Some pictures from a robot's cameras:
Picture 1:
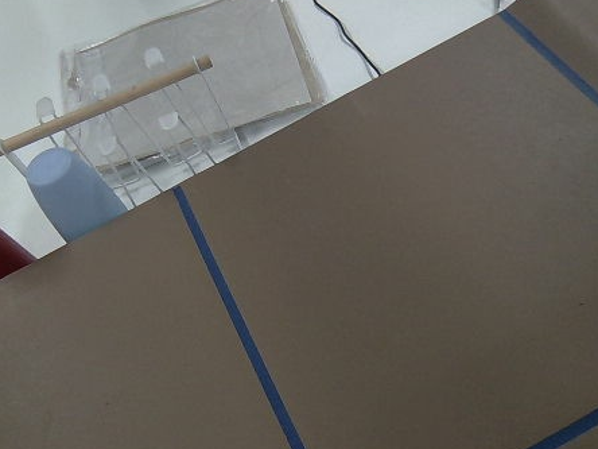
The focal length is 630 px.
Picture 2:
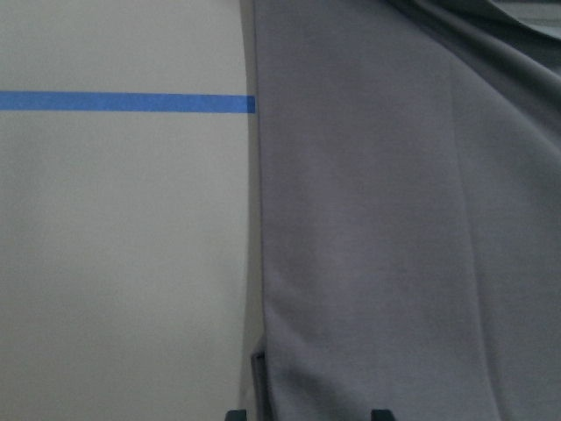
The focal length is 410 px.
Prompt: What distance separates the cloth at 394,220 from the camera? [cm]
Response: Around 20.3 cm

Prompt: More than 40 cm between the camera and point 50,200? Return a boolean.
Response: False

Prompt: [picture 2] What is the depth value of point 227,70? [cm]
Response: Around 21.3 cm

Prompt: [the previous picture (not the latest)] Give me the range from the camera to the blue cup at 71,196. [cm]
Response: Around 65.2 cm

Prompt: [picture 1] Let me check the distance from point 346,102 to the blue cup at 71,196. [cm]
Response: Around 30.3 cm

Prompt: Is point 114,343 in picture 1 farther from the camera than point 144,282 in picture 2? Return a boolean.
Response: True

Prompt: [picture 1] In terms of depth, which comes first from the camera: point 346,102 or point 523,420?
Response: Point 523,420

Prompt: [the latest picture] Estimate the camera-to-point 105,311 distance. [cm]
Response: Around 17.5 cm

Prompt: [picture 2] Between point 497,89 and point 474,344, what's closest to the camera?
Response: Point 474,344

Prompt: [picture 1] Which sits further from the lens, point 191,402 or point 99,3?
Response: Point 99,3

